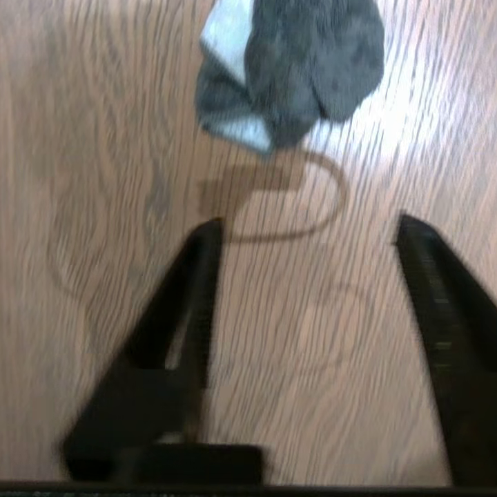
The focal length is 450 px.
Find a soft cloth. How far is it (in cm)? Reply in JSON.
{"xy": [292, 66], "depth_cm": 26.4}
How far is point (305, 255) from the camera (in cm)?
37.7
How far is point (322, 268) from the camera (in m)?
0.382
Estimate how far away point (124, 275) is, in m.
0.380
